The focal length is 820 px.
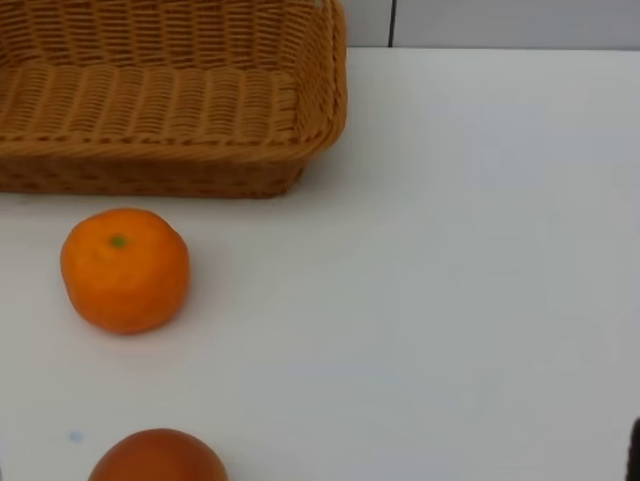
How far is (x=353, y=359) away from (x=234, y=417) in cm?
7.6

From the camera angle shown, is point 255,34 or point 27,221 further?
point 255,34

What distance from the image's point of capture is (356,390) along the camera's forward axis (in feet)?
1.49

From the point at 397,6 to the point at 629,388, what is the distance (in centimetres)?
36.3

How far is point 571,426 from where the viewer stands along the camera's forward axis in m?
0.44

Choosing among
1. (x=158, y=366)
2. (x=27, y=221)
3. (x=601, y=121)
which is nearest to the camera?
(x=158, y=366)

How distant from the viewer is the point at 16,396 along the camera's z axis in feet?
1.46

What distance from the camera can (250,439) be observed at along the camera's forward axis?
1.409 ft

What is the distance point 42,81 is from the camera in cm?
65.0

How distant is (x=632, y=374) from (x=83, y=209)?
35.5 cm

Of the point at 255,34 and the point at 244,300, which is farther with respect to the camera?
the point at 255,34

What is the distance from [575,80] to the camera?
26.27 inches

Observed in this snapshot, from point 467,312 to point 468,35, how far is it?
0.29 metres

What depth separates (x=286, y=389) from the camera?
1.483 ft

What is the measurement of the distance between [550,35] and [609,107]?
0.09 meters

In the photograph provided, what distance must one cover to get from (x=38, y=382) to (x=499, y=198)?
0.32 meters

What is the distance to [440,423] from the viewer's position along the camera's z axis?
439 mm

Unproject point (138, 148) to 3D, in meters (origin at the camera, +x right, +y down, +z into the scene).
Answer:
(-0.110, -0.056, 0.497)

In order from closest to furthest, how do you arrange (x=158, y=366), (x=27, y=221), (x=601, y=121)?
(x=158, y=366) < (x=27, y=221) < (x=601, y=121)

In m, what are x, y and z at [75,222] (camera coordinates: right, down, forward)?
(-0.162, -0.012, 0.540)

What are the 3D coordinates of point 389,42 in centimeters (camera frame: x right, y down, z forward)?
(5.8, -16.6, 70.1)

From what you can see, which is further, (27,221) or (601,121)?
(601,121)

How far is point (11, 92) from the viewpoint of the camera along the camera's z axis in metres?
0.64
